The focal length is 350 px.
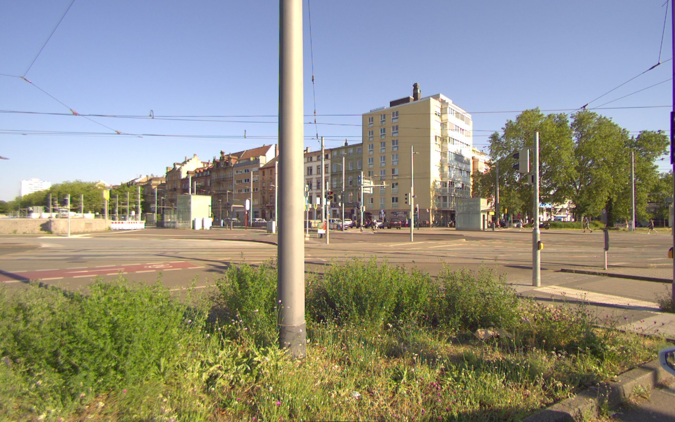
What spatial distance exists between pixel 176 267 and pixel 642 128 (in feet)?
270

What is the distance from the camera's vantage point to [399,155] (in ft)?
220

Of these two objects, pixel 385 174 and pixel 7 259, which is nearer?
pixel 7 259

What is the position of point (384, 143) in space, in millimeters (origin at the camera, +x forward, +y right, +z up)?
(69352, 8799, 13493)

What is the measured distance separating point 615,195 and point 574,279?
6598cm

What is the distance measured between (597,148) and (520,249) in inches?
2025

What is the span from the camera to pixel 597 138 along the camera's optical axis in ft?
182

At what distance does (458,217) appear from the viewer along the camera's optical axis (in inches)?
1876

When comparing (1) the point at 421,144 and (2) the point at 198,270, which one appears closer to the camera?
(2) the point at 198,270

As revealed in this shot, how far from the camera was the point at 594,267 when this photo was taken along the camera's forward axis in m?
9.94

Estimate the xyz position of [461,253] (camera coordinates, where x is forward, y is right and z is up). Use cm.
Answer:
(1457, 511, -161)

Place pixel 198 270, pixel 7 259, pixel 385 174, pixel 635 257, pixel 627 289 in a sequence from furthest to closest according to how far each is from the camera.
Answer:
pixel 385 174 > pixel 635 257 > pixel 7 259 > pixel 198 270 > pixel 627 289

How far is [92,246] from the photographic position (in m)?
17.4

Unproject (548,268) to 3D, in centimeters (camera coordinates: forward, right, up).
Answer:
(1054, 636, -160)

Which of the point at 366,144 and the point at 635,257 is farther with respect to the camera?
the point at 366,144

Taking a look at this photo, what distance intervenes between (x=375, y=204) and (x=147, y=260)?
199ft

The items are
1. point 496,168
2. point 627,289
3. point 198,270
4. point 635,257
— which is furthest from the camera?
point 496,168

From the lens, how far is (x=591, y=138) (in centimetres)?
5584

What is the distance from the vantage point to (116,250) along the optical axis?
15154 millimetres

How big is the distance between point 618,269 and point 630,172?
200 feet

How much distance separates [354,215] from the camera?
244 feet

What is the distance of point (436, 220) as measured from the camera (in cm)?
6598

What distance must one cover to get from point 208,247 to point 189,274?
26.1 feet
